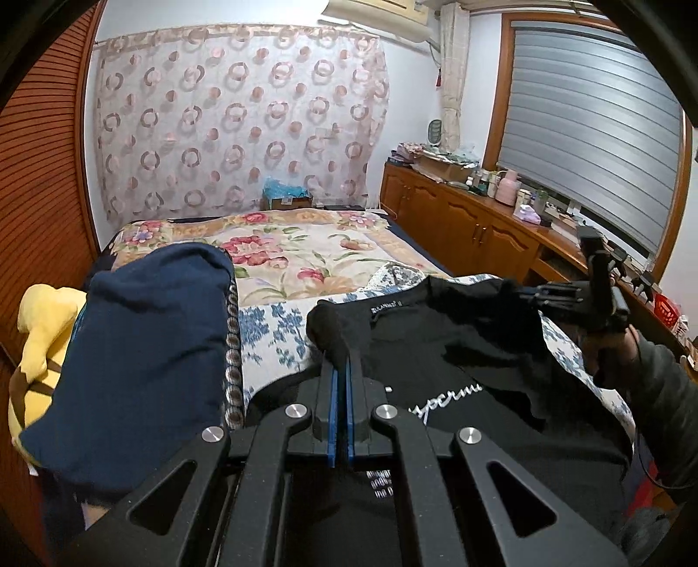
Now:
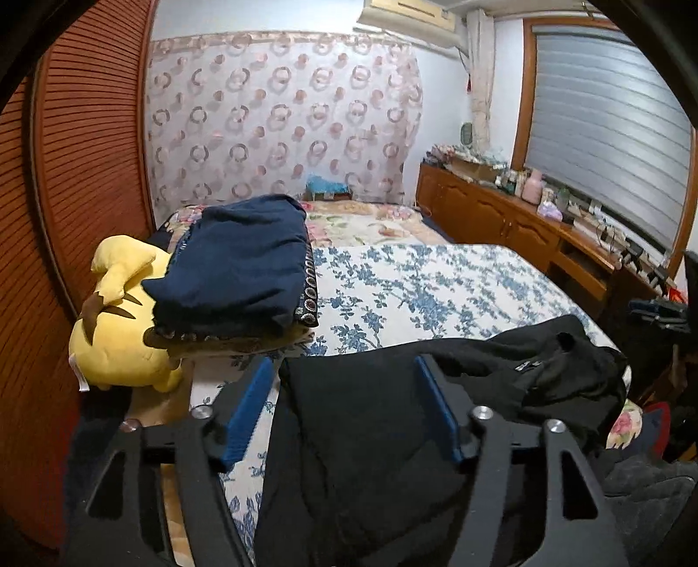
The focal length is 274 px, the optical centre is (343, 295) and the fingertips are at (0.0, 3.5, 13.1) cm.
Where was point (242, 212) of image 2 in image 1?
[131, 291]
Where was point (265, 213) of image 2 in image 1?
[159, 293]
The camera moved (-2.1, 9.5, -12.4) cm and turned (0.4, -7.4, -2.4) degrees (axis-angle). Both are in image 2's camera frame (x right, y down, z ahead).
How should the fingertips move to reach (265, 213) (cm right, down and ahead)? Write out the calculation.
Match in image 1: (159, 293)
Lens distortion: significant, but it mostly cancels in the depth
Corrected for the turn = (159, 293) rotated by (-0.4, 7.4, 2.4) degrees = (207, 289)
Parallax in y = 289 - 213 = 76 px
Pixels from centre = 289 - 295 = -6 px
Depth = (focal length · move down - pixels from centre · move ahead) / parallax = (274 · 9.5 - (-6) · (-12.4)) / 76 = (2603 - 74.4) / 76 = 2528.6 / 76 = 33.3 cm
Right of the camera ≈ -10.0 cm
Down from the camera ≈ -10.6 cm
From the fingertips = (right, down, depth) - fingertips = (-10.0, -10.6, 33.3) - (0.0, 3.5, 13.1) = (-10.0, -14.1, 20.2) cm
Between the fingers? no
